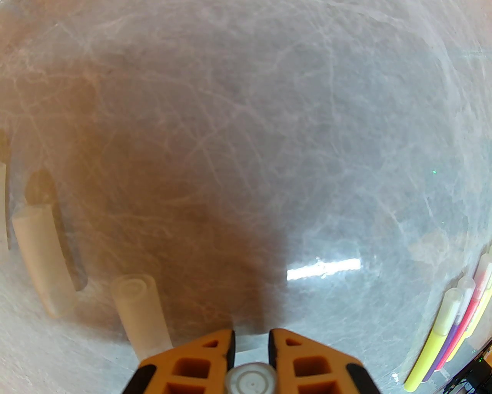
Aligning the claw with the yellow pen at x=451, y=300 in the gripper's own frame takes 14.4 cm right and 2.6 cm down.
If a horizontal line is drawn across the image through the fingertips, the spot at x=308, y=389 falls below it.
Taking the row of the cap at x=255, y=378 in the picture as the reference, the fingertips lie above it.
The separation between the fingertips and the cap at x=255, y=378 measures 3.5 cm.
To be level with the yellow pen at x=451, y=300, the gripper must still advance 0.9 cm.
